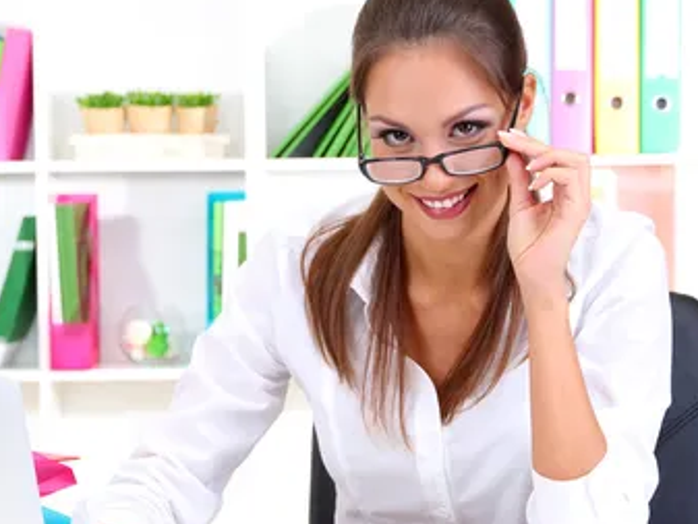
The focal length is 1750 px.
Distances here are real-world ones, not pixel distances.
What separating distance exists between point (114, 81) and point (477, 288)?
178 cm

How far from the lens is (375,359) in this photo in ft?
6.31

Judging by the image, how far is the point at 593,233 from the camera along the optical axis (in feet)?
6.25

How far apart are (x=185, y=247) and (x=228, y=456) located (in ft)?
5.39

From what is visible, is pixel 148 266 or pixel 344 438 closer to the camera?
pixel 344 438

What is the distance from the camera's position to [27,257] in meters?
3.40

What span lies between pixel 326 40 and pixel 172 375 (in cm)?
75

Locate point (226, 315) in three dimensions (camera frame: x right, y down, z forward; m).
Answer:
(-0.14, 0.06, 2.00)

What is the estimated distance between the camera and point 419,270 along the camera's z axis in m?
1.97

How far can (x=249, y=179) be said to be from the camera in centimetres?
341

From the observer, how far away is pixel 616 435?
170cm

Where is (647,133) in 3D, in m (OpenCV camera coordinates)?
(0.58, -0.25, 3.41)

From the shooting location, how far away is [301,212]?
2.08m

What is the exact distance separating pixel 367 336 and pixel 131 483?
1.04 feet

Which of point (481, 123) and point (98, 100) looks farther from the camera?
point (98, 100)

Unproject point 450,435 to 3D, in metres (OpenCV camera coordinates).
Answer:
(0.11, 0.19, 1.90)

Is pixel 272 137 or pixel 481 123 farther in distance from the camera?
pixel 272 137

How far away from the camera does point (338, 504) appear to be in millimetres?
2077

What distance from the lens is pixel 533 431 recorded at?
5.45 ft

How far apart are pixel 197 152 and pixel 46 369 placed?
20.2 inches

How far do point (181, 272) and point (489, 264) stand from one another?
171cm
